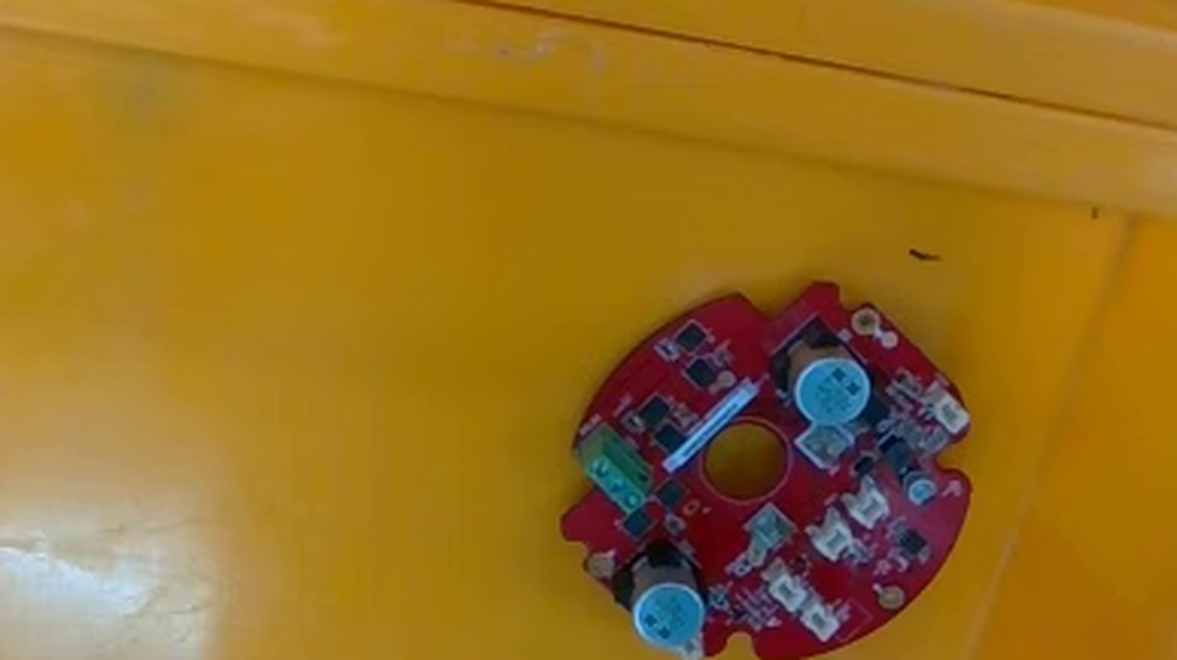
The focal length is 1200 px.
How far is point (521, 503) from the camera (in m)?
0.285
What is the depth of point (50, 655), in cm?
29.0
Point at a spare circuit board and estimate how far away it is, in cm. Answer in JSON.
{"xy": [819, 506], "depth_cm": 27.6}
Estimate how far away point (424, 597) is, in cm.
29.1
